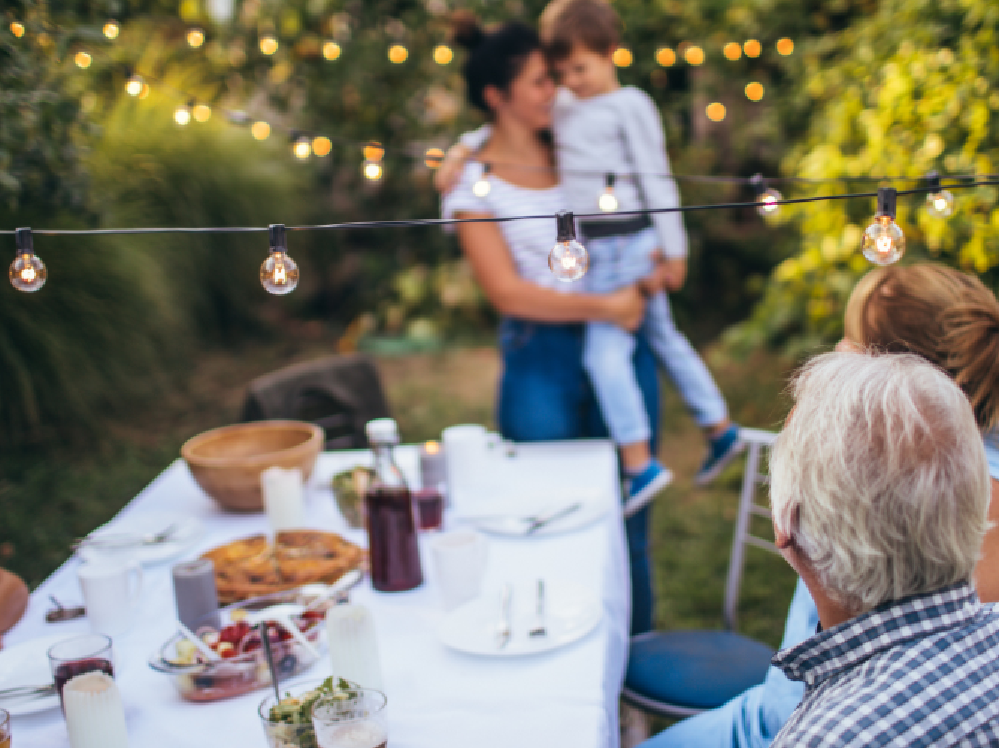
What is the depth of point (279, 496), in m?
1.933
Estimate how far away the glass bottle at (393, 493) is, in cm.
166.2
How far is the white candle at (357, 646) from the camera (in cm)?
131.6
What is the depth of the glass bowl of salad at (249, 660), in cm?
139.8
